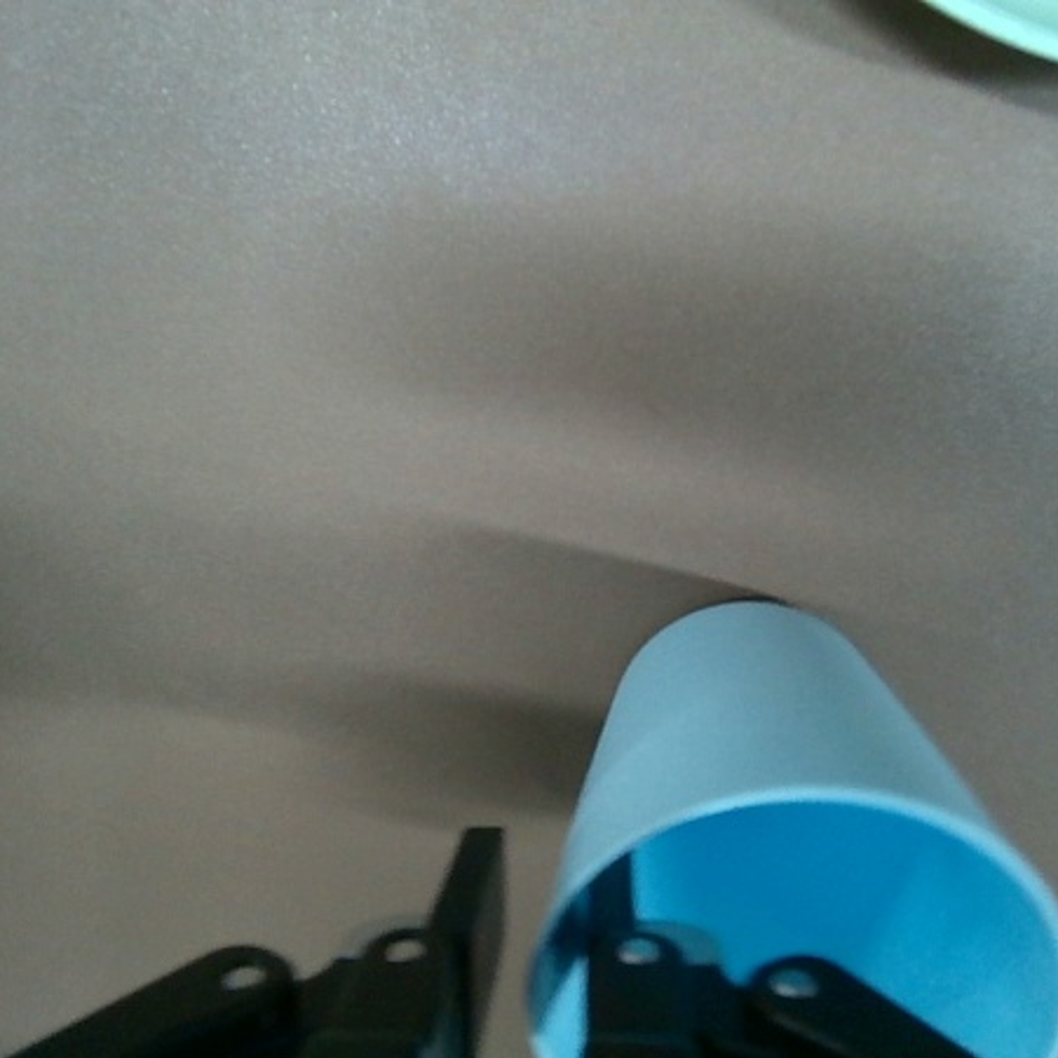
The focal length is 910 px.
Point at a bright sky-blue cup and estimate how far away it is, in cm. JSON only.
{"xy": [866, 857], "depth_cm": 18.4}
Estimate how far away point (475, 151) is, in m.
0.162
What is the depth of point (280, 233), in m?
0.166
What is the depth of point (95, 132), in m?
0.160
